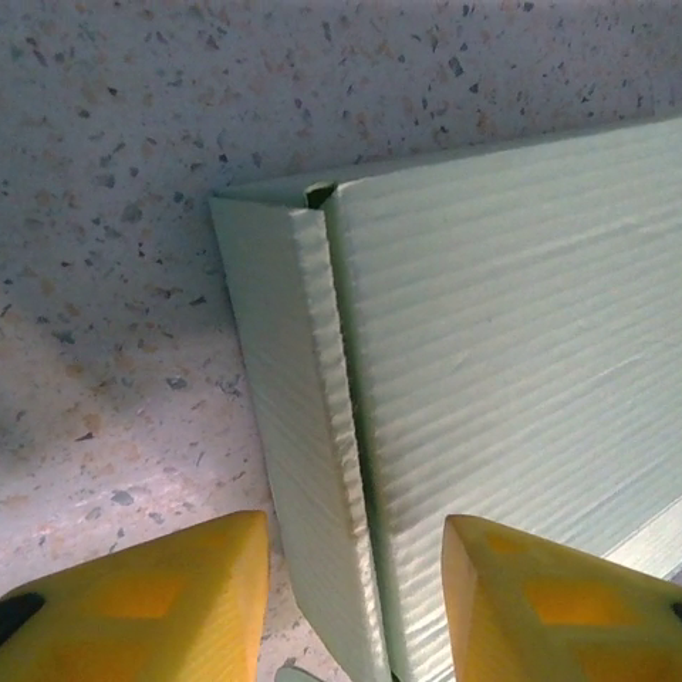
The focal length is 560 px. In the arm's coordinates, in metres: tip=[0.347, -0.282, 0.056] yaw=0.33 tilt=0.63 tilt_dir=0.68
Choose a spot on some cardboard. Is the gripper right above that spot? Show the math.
Cardboard: at (539, 316)
Going straight down, the gripper lands at: (327, 517)
Error right in the picture: about 0.046 m
Error up in the picture: about 0.033 m
Picture right, in the arm's axes = (cos(yaw), sin(yaw)) = (cos(0.33), sin(0.33)) = (0.946, 0.324)
Picture up, in the arm's axes = (-sin(yaw), cos(yaw)) = (-0.324, 0.946)
Move = error right * picture right + error up * picture up = 0.046 * (0.946, 0.324) + 0.033 * (-0.324, 0.946) = (0.033, 0.046) m
Goal = tip + move = (0.347, -0.282) + (0.033, 0.046) = (0.380, -0.236) m
Length of the move = sqrt(0.033^2 + 0.046^2) = 0.057 m
Lined up (within 0.02 m)? 0.057 >= 0.02, so no
